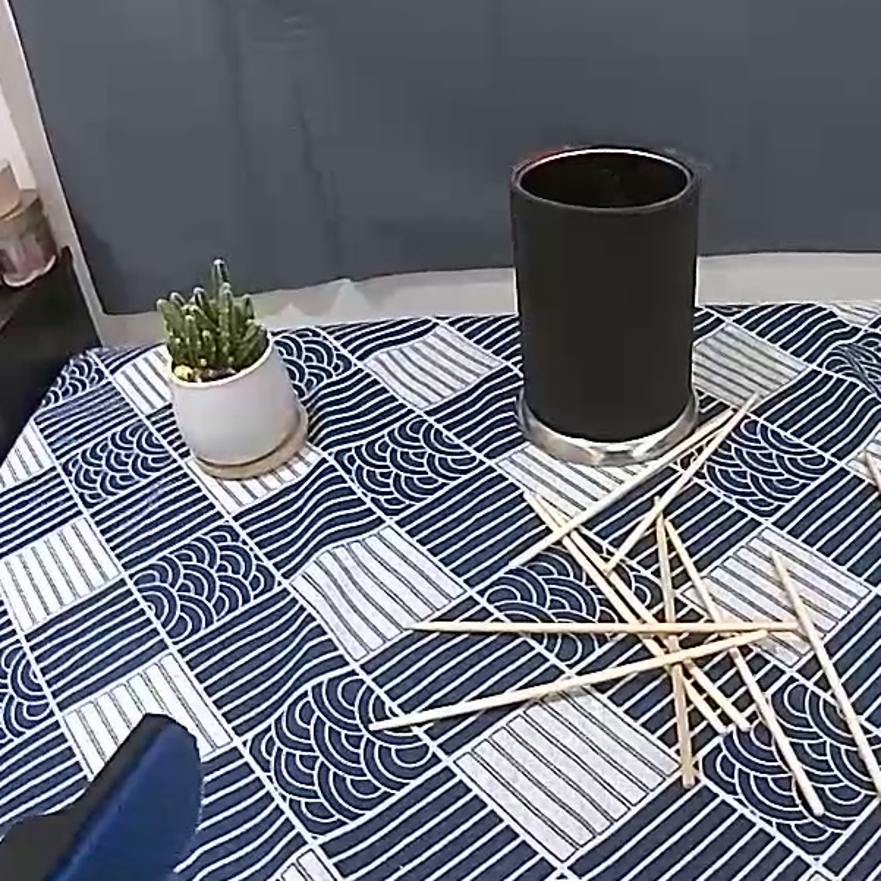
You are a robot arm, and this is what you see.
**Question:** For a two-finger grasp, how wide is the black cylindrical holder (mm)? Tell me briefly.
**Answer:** Around 100 millimetres across.

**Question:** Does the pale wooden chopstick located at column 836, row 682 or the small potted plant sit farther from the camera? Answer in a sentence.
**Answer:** The small potted plant is further.

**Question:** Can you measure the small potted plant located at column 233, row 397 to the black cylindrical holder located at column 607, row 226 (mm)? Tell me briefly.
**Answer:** ~241 millimetres

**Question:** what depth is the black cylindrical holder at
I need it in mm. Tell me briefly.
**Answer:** Looks like 453 millimetres.

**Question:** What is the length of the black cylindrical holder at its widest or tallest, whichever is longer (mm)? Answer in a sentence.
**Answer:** My estimate is 191 millimetres.

